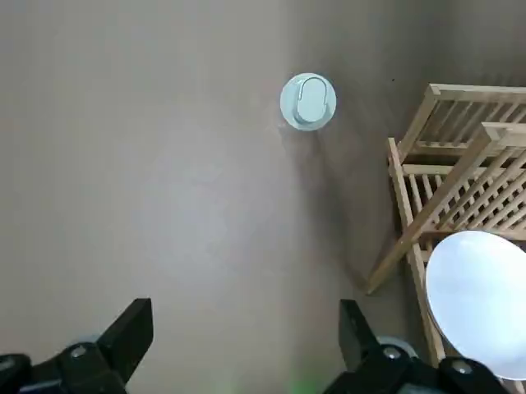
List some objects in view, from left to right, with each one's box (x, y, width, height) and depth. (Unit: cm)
- wooden dish rack: [367, 84, 159, 281], 34.4 cm
- white plate: [426, 231, 100, 149], 43.7 cm

